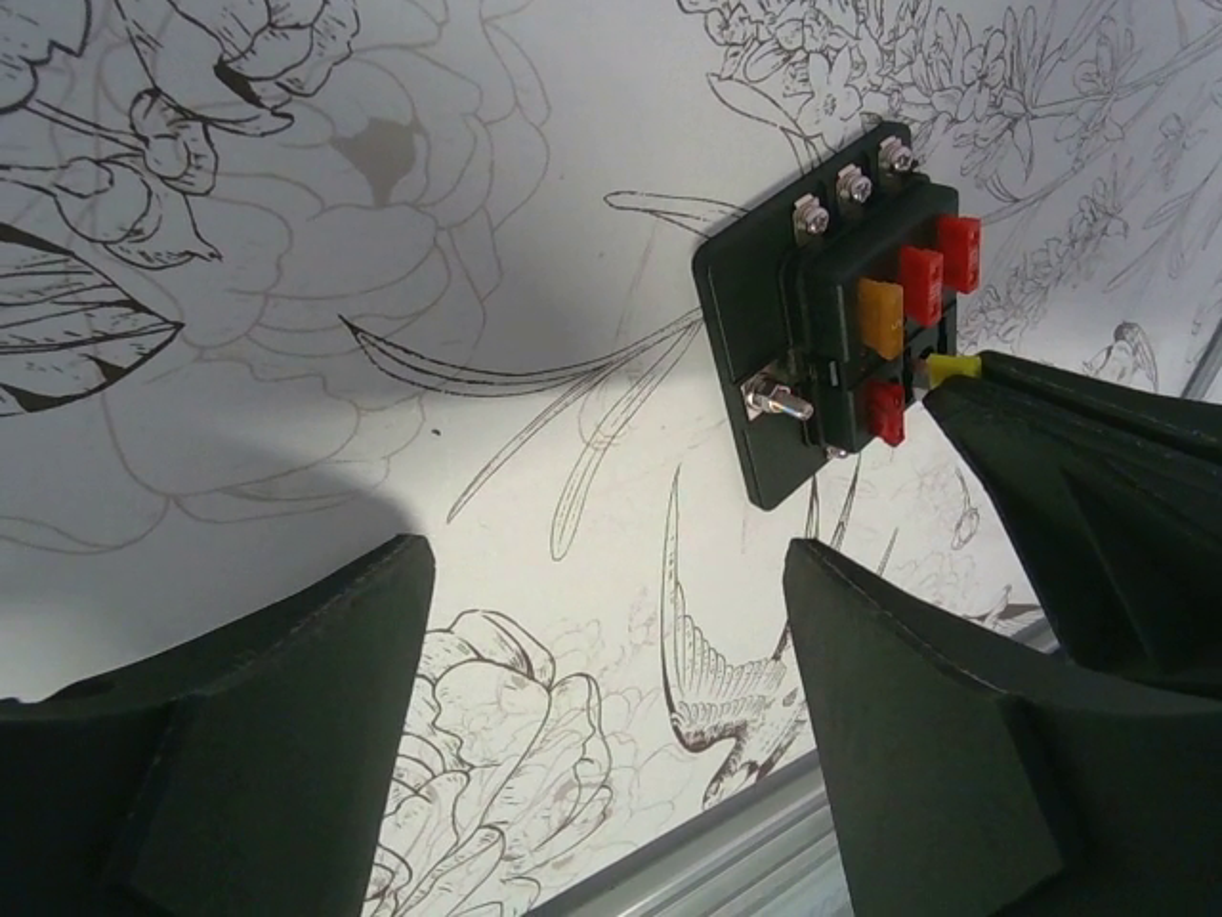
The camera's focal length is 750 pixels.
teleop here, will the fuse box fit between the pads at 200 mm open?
yep
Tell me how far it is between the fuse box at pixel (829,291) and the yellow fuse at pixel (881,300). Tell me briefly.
Somewhere around 12 mm.
